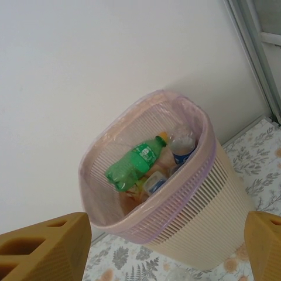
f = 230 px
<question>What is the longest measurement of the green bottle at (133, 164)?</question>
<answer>146 millimetres</answer>
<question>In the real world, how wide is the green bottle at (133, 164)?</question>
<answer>57 millimetres</answer>
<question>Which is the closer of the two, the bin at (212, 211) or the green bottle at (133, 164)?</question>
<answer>the bin</answer>
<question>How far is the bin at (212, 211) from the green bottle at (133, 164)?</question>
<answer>183 millimetres</answer>
